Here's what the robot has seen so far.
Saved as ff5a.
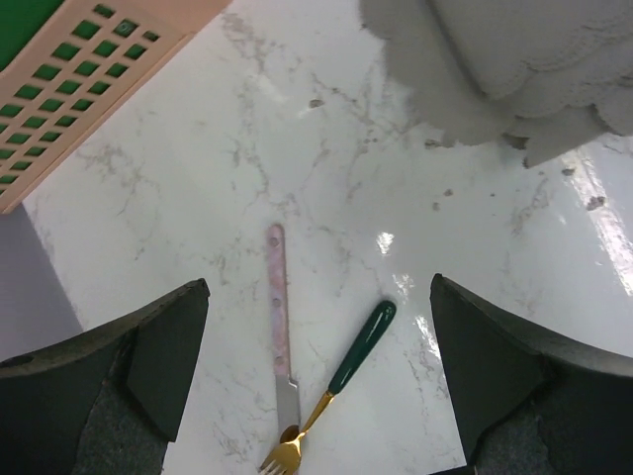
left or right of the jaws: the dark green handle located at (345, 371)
Right, no doubt.
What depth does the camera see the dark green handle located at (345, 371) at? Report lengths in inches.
Roughly 11.0 inches.
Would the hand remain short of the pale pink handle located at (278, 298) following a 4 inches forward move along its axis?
No
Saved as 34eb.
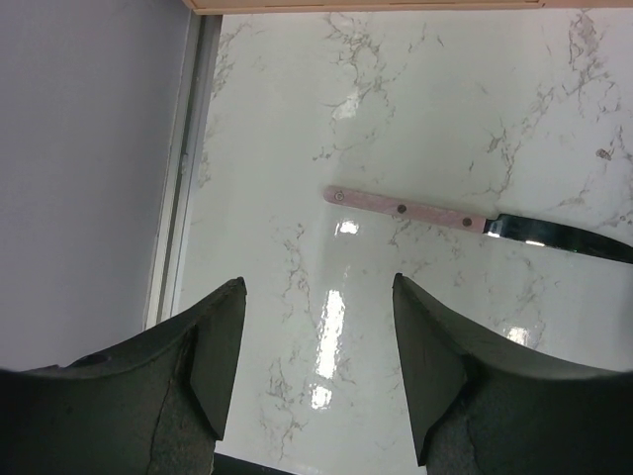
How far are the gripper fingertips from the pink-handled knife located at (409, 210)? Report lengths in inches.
About 5.9 inches.
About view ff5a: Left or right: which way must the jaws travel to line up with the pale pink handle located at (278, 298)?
Left, judging by the image.
